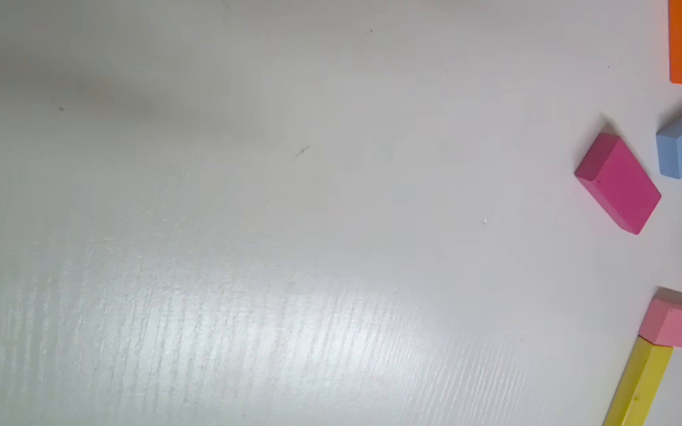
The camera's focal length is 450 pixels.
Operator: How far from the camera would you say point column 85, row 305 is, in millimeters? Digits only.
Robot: 181
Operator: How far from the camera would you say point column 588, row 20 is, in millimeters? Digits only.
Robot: 205
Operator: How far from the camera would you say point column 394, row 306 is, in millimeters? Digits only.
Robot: 217
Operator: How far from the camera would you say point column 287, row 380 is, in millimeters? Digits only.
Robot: 212
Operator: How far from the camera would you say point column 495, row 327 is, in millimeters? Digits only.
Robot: 241
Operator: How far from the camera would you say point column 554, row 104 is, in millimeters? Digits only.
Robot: 212
